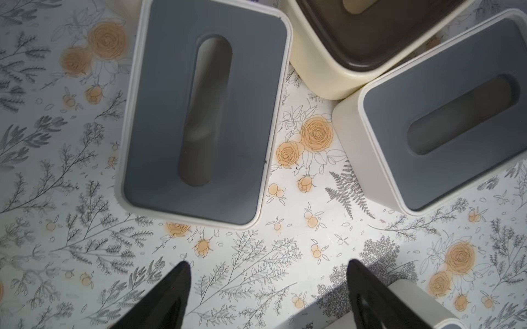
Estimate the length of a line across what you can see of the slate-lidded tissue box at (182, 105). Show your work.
Physical span: about 12.2 cm
Endpoints: (128, 97), (275, 121)
Apparent span = sqrt((275 - 128)^2 + (121 - 97)^2) = 149 px
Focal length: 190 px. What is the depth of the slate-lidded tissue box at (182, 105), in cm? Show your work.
Depth = focal length * physical span / apparent span = 190 * 12.2 / 149 = 15.6 cm
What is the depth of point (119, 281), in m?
0.214
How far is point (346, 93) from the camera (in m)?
0.182
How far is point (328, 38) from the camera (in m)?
0.146
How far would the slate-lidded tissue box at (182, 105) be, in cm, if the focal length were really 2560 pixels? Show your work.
Depth = focal length * physical span / apparent span = 2560 * 12.2 / 149 = 209.6 cm
